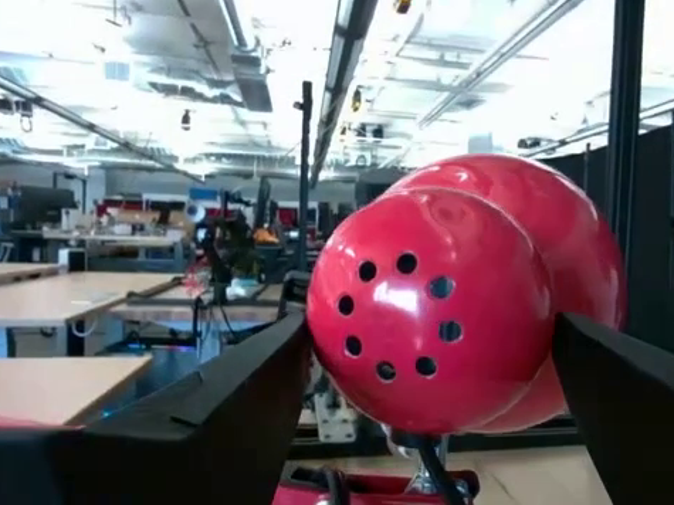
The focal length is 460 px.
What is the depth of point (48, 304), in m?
1.799
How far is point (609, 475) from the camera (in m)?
0.084
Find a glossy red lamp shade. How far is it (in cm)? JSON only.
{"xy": [476, 251], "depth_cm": 9.3}
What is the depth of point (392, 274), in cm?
9.5
